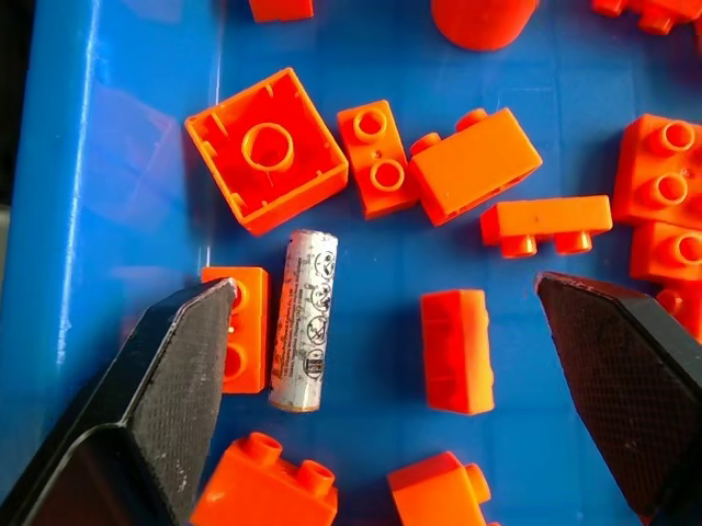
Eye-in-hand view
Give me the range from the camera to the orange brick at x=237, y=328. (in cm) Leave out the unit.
11
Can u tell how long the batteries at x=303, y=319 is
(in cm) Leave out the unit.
5
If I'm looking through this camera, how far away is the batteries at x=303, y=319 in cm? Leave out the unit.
11
